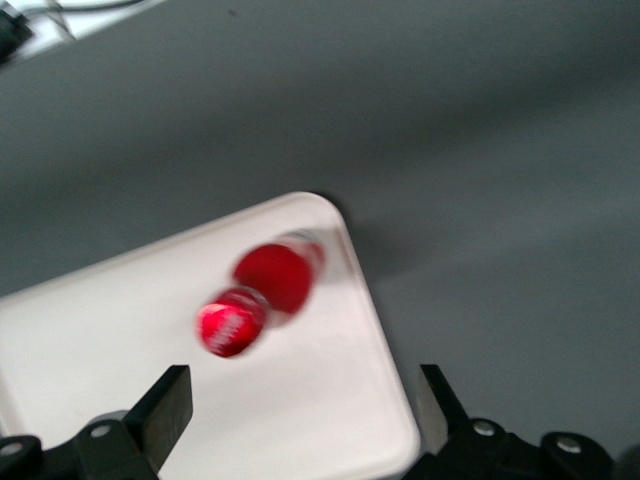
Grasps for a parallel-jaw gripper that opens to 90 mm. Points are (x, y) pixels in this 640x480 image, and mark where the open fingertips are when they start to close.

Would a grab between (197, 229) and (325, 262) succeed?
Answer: No

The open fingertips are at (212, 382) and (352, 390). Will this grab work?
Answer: No

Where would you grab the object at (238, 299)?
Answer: [[220, 262], [295, 326]]

